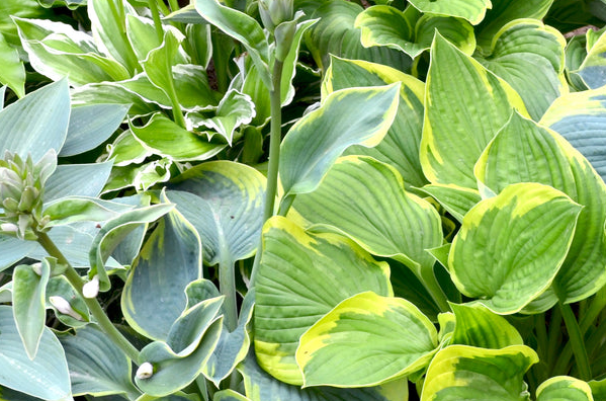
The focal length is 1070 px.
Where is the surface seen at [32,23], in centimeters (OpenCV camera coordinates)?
(-47, -31, 193)

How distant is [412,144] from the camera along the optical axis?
1630mm

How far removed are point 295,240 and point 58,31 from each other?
71cm

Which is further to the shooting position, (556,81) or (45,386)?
(556,81)

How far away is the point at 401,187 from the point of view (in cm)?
150

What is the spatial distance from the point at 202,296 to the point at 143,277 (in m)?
0.12

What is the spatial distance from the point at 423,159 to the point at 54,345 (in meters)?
0.57

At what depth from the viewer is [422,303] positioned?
156cm

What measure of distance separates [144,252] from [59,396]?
0.77 ft

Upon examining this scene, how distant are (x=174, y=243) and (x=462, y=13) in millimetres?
592

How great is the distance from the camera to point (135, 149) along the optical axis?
1.71m

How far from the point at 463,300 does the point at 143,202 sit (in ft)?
1.55

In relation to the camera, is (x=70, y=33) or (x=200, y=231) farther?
(x=70, y=33)

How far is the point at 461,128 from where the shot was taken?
5.10 ft

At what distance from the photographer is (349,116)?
4.69ft

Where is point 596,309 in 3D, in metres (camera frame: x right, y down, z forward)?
(0.42, 0.16, 1.53)

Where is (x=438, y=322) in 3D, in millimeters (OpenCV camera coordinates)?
(190, 170, 1491)

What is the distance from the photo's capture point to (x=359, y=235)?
150 cm

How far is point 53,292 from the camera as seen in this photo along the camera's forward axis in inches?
50.0

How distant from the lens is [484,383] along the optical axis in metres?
1.33

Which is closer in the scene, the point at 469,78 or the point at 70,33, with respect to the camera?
the point at 469,78
